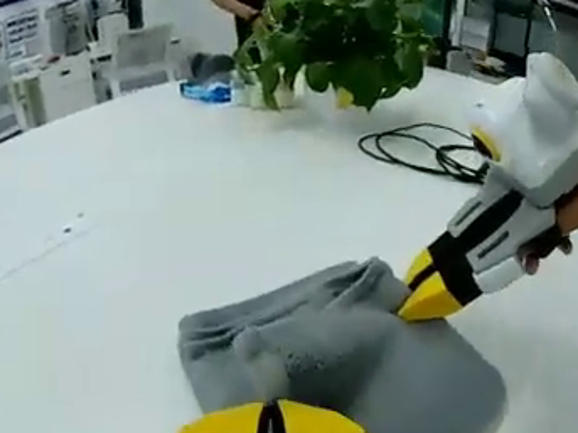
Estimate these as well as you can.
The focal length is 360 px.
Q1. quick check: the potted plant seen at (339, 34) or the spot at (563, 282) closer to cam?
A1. In the depth comparison of the potted plant seen at (339, 34) and the spot at (563, 282), the closer one is the spot at (563, 282).

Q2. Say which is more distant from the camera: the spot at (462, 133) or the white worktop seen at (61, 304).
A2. Between the spot at (462, 133) and the white worktop seen at (61, 304), the greater distance from the camera belongs to the spot at (462, 133).

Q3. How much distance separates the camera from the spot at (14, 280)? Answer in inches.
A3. From the viewpoint of this photo, the spot at (14, 280) is 12.2 in away.

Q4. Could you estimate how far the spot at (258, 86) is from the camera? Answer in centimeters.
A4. The camera sees the spot at (258, 86) at a depth of 73.1 cm.

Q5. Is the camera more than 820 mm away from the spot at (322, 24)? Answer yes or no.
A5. no

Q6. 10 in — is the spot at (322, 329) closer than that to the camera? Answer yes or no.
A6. yes

